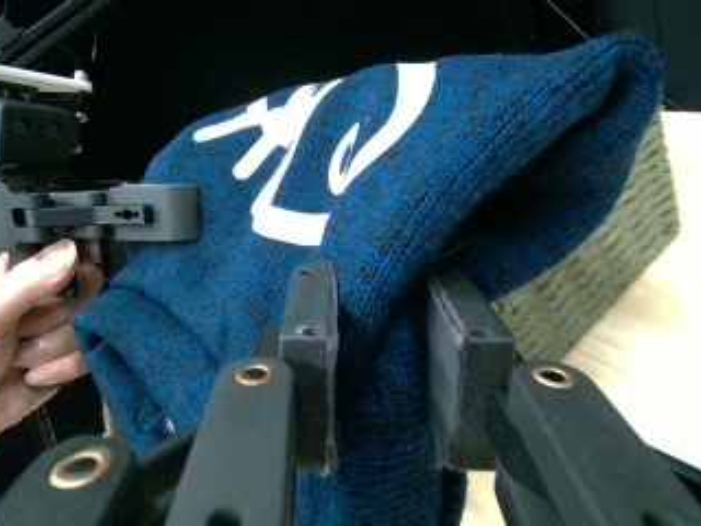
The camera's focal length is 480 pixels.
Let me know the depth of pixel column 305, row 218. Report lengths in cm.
12.9 centimetres
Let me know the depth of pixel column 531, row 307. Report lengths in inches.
11.1 inches
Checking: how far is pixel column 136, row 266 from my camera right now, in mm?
209 millimetres
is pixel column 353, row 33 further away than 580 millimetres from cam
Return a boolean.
true
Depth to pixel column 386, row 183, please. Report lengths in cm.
9.3 centimetres
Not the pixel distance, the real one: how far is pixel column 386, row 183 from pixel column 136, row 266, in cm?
15.6 centimetres
